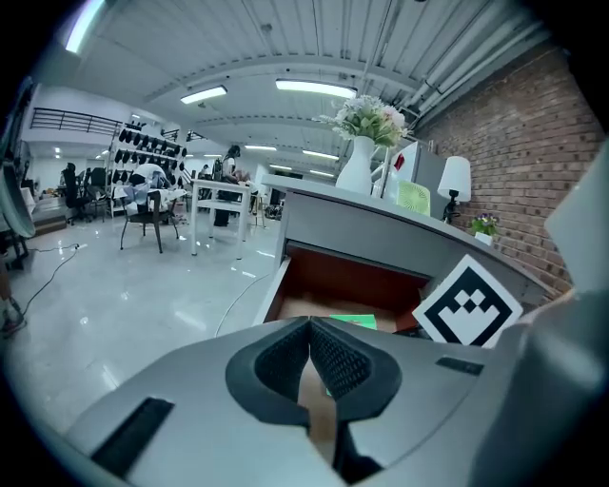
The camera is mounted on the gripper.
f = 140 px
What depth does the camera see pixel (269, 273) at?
about 1.44 metres
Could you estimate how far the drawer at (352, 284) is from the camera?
about 0.29 metres
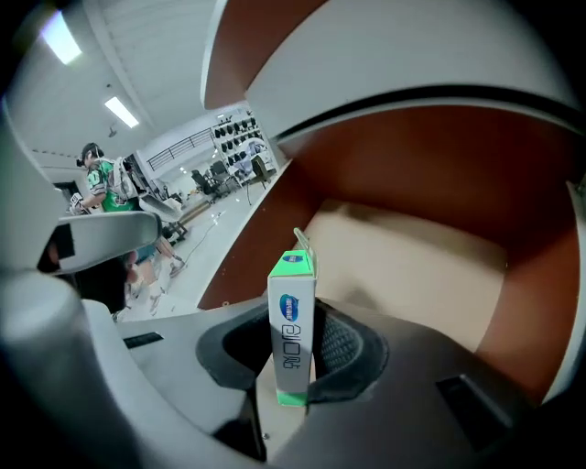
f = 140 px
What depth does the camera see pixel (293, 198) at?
about 0.22 metres
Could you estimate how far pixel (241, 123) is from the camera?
about 3.29 metres
